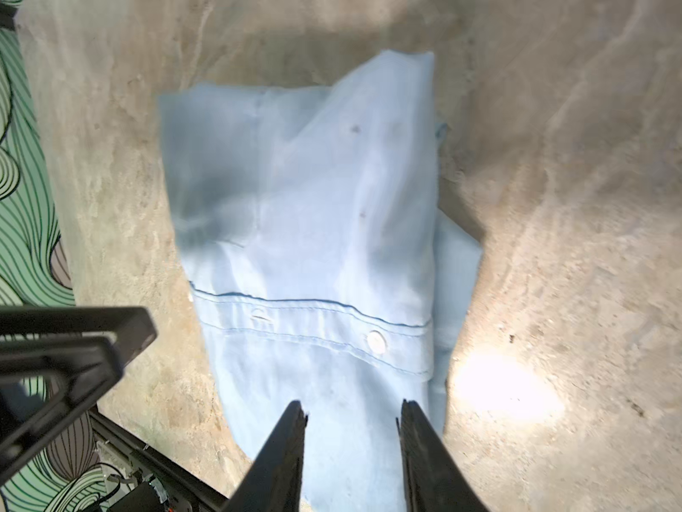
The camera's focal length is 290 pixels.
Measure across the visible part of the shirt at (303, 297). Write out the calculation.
True size ≈ 18.6 cm
Edge pixels: (198, 317), (478, 265)
Size in the image = √((478 − 198)² + (317 − 265)²) = 285 px
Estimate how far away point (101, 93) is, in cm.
38.4
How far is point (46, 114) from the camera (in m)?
0.500
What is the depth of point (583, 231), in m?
0.143
